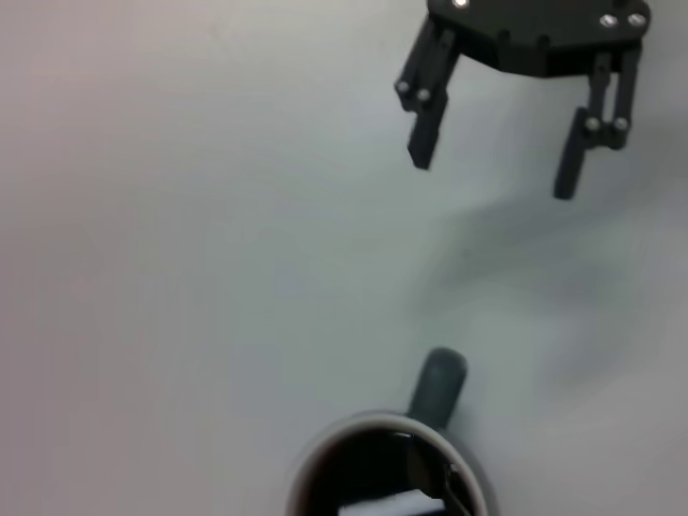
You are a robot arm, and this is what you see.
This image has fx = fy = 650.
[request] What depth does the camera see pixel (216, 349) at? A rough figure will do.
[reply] About 14 in from the camera.
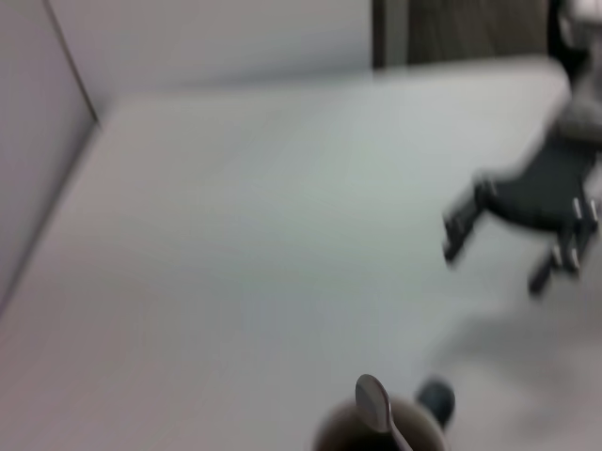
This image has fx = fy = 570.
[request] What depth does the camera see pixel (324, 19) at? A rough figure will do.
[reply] About 30 in from the camera.
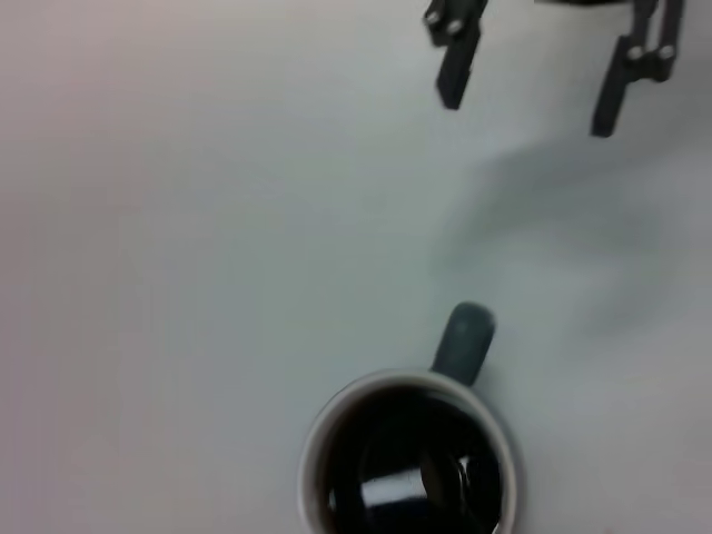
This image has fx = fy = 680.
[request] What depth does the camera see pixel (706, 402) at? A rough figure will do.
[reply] About 12 in from the camera.
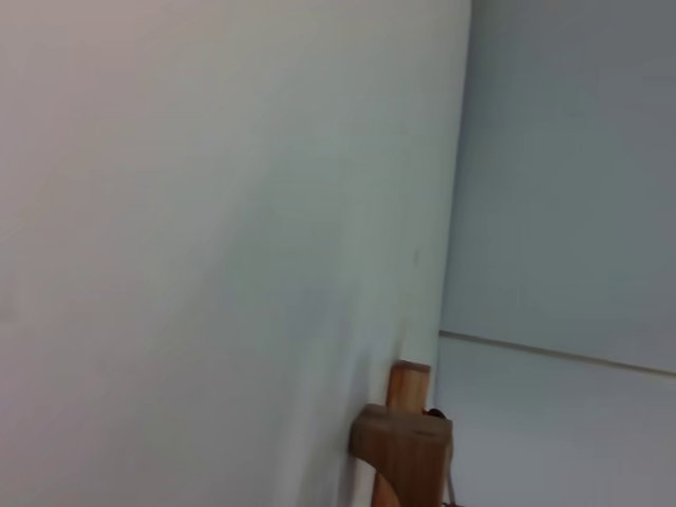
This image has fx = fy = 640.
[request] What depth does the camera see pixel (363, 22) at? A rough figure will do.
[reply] About 6 in from the camera.
